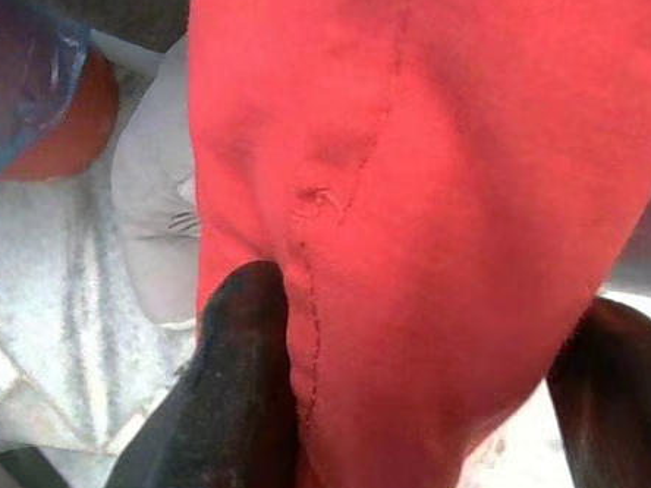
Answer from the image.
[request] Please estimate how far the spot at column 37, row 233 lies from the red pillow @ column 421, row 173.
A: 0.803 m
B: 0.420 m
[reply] A: 0.803 m
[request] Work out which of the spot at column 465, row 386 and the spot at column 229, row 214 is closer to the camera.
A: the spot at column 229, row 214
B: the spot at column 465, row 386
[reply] B: the spot at column 465, row 386
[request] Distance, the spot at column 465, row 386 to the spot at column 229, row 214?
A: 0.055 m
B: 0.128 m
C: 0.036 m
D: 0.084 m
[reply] A: 0.055 m
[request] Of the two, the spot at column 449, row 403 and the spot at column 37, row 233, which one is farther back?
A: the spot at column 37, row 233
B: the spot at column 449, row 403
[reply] A: the spot at column 37, row 233
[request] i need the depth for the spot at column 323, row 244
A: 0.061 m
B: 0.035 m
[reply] A: 0.061 m
